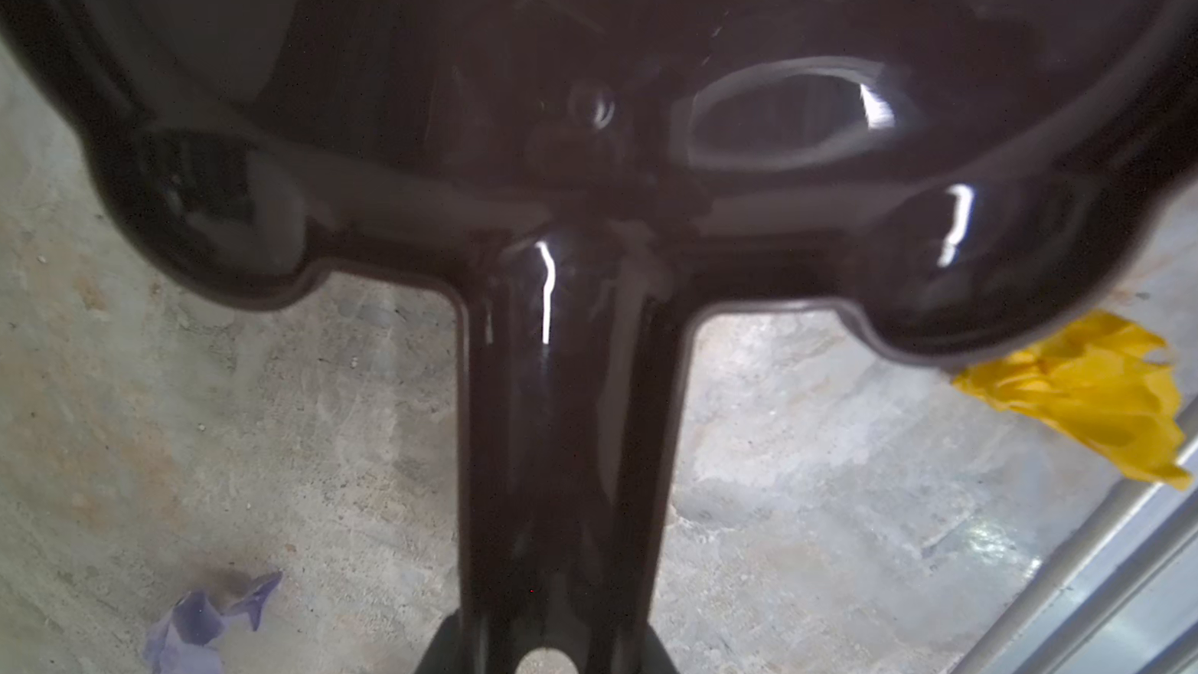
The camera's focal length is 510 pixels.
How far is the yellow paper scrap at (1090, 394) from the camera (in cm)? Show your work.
Actual span ≈ 2.4 cm
Edge pixels: (1069, 436), (1128, 321)
Apparent span = √((1128 - 1069)² + (436 - 321)²) = 129 px
Depth = focal length · actual span / apparent span = 510 · 2.4 / 129 = 9.5 cm
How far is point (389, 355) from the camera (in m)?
0.13
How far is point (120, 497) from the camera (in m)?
0.16
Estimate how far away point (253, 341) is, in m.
0.13
